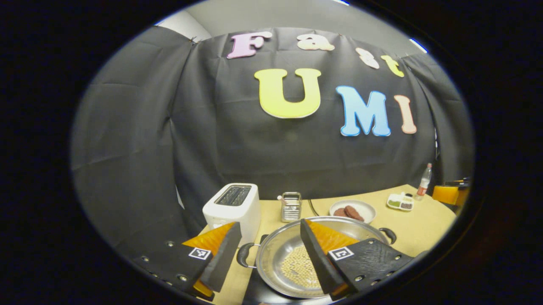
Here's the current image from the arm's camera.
1. With the point at (x=219, y=241) as zero, what's the depth of the white plate at pixel (x=368, y=212)? Report lengths in mm. A rough figure will do.
~366mm
2. With the point at (x=225, y=231) as zero, what's the depth of the point at (x=318, y=113)? Report lengths in mm. A rough figure will do.
~519mm
3. With the white toaster at pixel (x=233, y=207) as zero, what's the depth of the point at (x=166, y=156)? Report lengths in mm. A rough figure will do.
~277mm
4. With the point at (x=256, y=214) as zero, what's the depth of the point at (x=241, y=119)? Report lengths in mm. A rough figure will do.
~229mm
